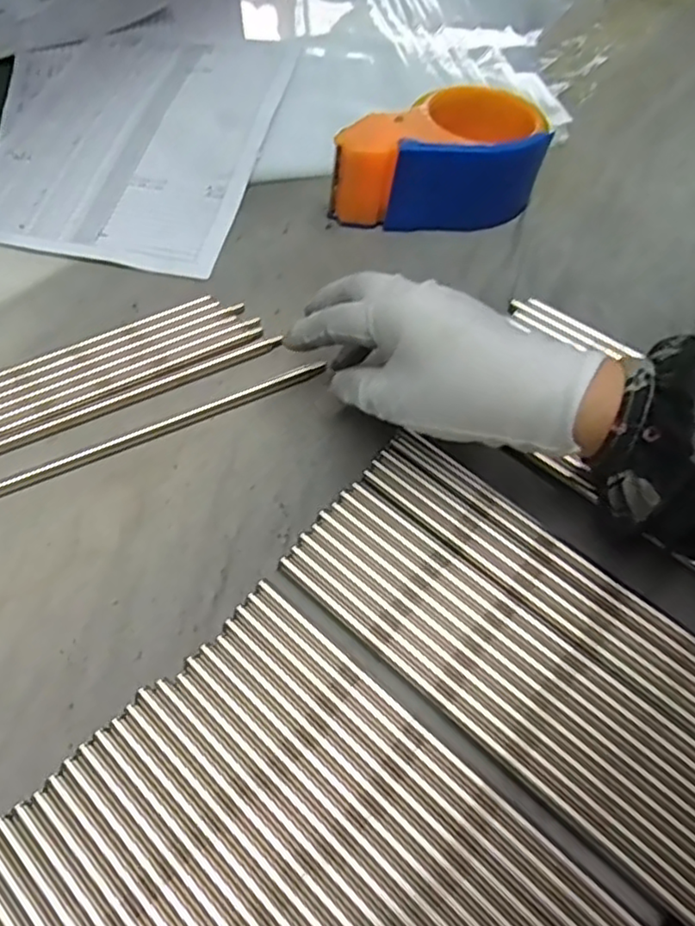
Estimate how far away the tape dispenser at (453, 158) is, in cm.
43.9
